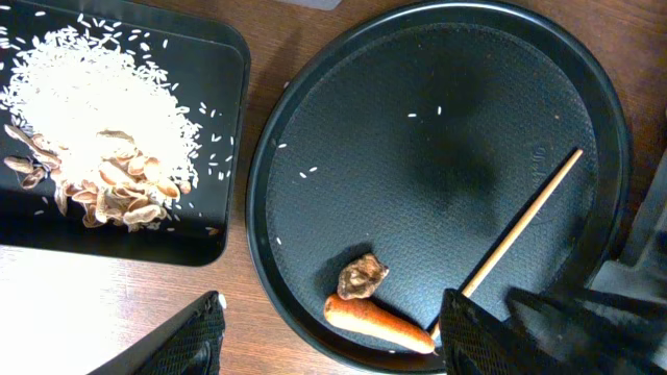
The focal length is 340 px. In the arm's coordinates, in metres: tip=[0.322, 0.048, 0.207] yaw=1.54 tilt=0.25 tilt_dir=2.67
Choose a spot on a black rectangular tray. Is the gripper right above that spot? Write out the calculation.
Black rectangular tray: pixel (204, 56)
Spot straight below the gripper: (307, 172)
Offset right in the image ≈ -0.082 m
Offset up in the image ≈ 0.096 m
Image right, in the arm's axes = (cos(yaw), sin(yaw)) = (cos(1.54), sin(1.54)) = (0.031, 1.000)
Image up, in the arm's axes = (-sin(yaw), cos(yaw)) = (-1.000, 0.031)
Move = offset right · image right + offset up · image up = -0.082 · (0.031, 1.000) + 0.096 · (-1.000, 0.031) = (-0.099, -0.079) m
Goal = tip + move = (0.322, 0.048) + (-0.099, -0.079) = (0.223, -0.031) m
Distance to move = √((-0.099)² + (-0.079)²) = 0.127 m
Lined up (within 0.02 m)? 0.127 ≥ 0.02, so no
